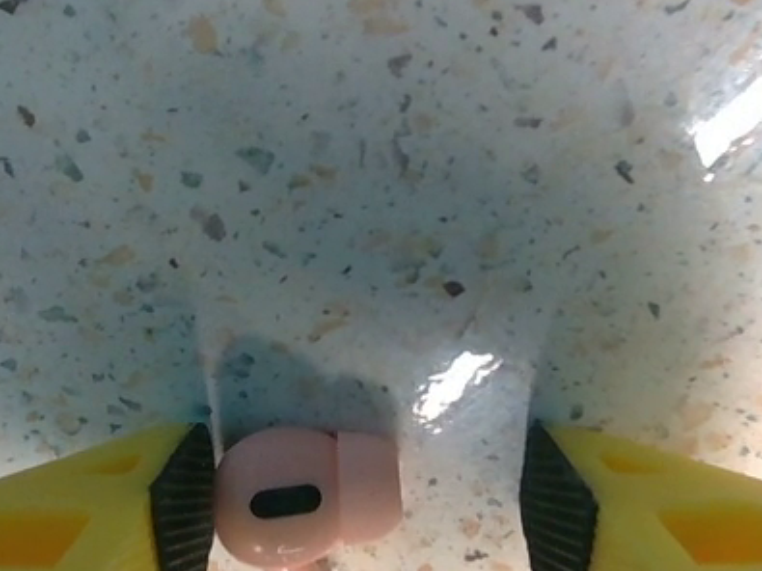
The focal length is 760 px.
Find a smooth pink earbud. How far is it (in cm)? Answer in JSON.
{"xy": [301, 492], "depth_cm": 8.4}
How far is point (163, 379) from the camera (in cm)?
9.1
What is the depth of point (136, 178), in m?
0.081
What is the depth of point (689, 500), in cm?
7.0
